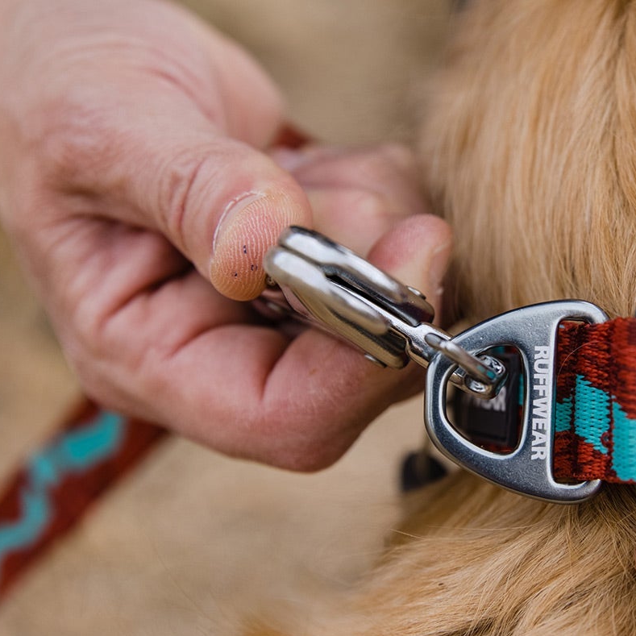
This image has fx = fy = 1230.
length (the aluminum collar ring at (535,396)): 3.1 cm
